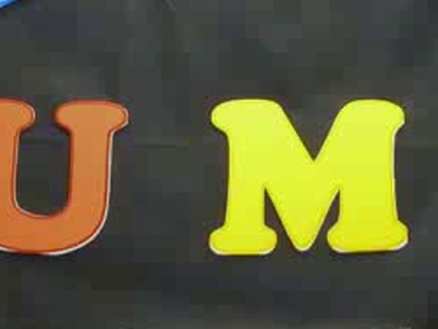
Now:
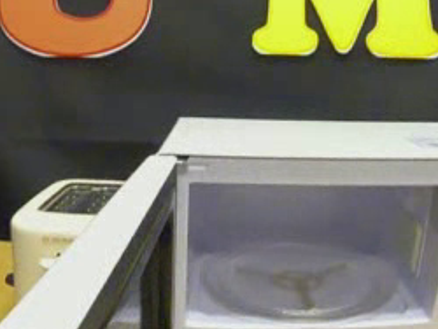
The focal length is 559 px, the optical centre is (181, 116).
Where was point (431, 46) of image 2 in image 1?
[396, 237]
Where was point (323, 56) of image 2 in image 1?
[282, 254]
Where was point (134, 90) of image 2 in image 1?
[93, 286]
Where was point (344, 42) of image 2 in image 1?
[304, 240]
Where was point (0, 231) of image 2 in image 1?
out of view
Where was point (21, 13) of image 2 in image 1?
out of view
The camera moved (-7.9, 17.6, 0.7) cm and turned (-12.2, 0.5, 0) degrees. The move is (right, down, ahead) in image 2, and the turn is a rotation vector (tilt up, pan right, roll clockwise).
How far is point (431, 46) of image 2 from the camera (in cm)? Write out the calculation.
In image 1: (396, 237)
Lens distortion: too large to triangulate
Estimated depth ~ 92.4 cm
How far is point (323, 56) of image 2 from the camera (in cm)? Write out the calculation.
In image 1: (282, 254)
Lens distortion: too large to triangulate
Estimated depth ~ 93.6 cm
